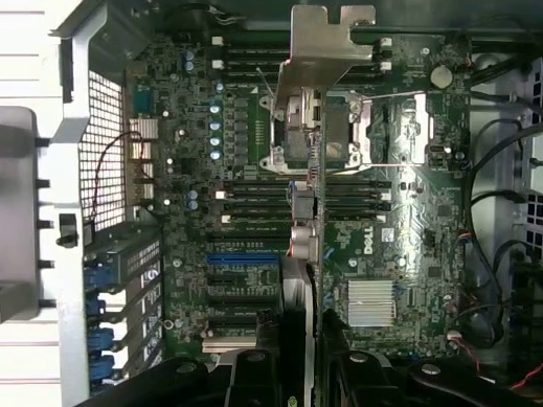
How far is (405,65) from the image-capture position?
14.57 inches

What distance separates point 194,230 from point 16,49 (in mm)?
243

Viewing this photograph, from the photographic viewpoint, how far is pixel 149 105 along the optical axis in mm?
373

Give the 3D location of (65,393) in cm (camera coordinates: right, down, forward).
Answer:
(-12.1, 11.2, 24.3)

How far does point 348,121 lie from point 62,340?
11.01 inches

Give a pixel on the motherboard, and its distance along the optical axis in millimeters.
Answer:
(407,217), 382 millimeters

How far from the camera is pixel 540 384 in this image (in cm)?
31.8

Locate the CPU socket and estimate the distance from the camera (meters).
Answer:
(361, 135), 0.367 meters

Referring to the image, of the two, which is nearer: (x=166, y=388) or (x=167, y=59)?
(x=166, y=388)

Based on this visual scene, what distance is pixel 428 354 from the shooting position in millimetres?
386

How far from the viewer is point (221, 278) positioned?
388 millimetres

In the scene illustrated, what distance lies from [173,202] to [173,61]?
12.8 centimetres

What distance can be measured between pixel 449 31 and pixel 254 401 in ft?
1.233

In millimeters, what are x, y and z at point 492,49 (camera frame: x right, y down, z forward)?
(209, -145, 380)

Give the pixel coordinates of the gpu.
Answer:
[308, 207]

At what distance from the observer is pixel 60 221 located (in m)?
0.235

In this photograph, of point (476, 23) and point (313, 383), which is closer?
point (313, 383)

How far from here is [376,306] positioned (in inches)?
15.14

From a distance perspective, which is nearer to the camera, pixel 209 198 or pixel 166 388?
pixel 166 388

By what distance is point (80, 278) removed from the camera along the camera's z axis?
237 mm
